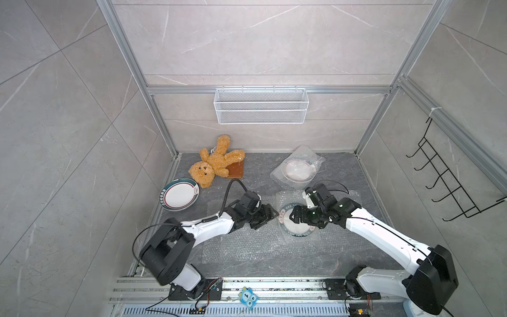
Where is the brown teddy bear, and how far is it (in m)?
(203, 173), 1.019 m
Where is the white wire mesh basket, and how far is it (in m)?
(281, 109), 0.896 m
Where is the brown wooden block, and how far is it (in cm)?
(236, 169), 110.7 cm
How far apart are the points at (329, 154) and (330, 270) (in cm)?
68.3
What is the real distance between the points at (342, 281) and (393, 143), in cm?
70.6
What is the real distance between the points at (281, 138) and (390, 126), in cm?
56.8
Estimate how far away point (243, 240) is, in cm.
86.6
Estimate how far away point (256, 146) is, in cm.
123.9
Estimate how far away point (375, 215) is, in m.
0.960
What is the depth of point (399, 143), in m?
0.930
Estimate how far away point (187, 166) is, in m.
1.154
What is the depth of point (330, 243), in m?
0.864
